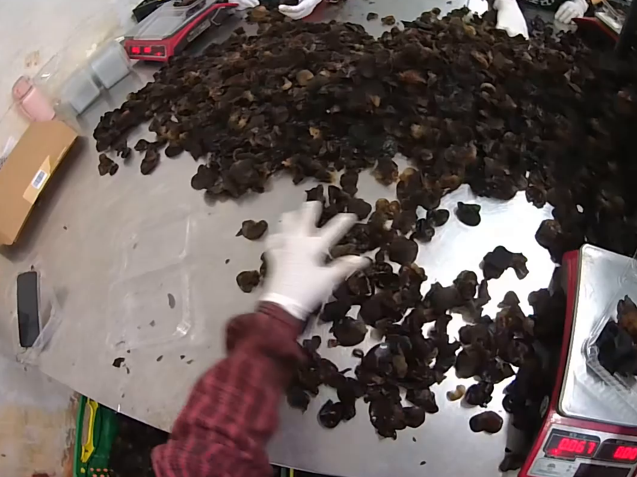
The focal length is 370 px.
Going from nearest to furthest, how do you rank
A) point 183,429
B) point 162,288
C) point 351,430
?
1. point 183,429
2. point 351,430
3. point 162,288

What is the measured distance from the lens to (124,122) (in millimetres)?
853

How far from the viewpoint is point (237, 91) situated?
0.68 meters

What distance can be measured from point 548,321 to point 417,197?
285mm

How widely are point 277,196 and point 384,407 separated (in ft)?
1.34

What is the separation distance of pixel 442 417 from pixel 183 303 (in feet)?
1.43

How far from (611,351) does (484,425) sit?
190 mm

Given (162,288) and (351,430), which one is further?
(162,288)

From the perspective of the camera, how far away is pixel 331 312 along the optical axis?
1.706ft

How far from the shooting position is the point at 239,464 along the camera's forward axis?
0.31 m

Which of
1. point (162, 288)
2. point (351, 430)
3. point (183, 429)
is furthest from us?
point (162, 288)

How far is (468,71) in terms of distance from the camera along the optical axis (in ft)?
1.91

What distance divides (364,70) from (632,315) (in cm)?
59.5

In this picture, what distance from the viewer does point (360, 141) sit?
2.108 feet

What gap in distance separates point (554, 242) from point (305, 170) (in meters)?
0.44

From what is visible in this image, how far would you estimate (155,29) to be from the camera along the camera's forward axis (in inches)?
39.12

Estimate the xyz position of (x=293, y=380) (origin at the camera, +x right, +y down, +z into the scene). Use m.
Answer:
(-0.036, 0.187, 0.465)

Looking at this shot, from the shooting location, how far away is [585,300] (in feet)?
1.16

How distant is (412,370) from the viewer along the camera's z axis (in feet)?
1.45

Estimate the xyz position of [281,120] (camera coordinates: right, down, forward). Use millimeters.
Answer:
(-74, -222, 670)

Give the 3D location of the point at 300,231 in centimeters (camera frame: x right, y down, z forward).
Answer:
(-2.3, -0.9, 47.8)
